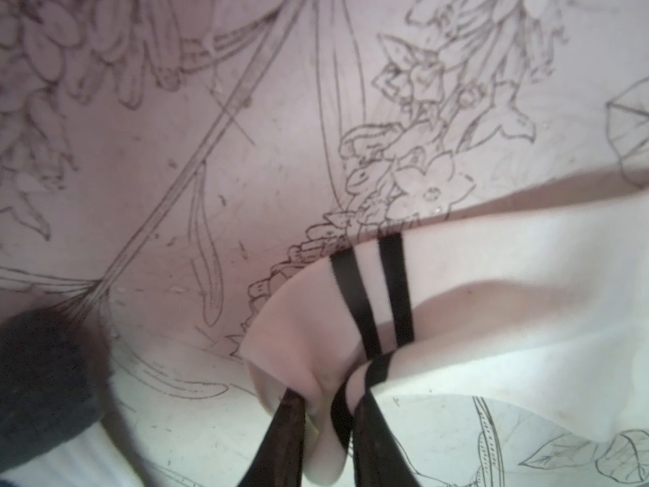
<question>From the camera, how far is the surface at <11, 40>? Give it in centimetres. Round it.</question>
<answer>6</answer>
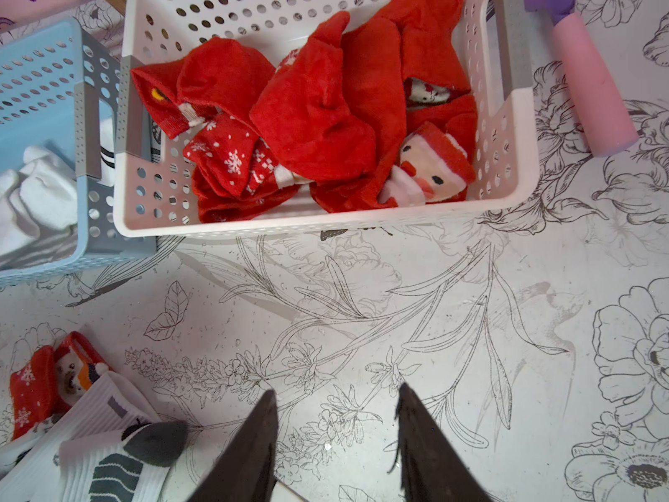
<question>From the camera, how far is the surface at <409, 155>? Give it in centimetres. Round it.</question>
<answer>20</answer>
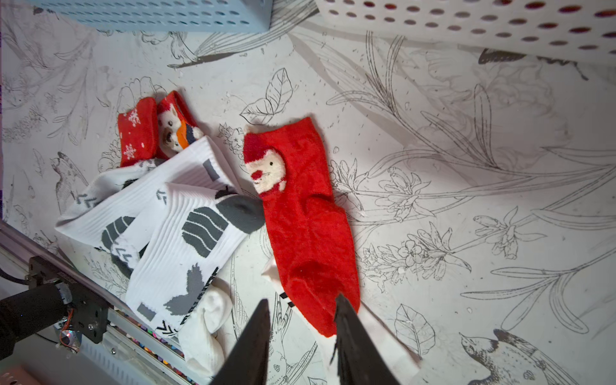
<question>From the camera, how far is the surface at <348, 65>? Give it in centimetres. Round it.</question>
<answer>20</answer>
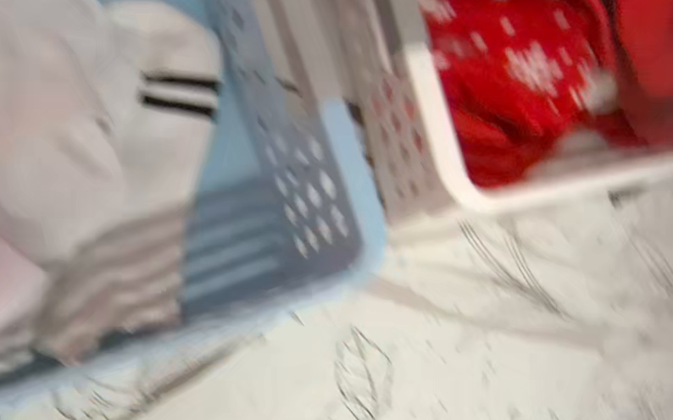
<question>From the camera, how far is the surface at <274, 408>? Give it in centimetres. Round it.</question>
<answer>28</answer>
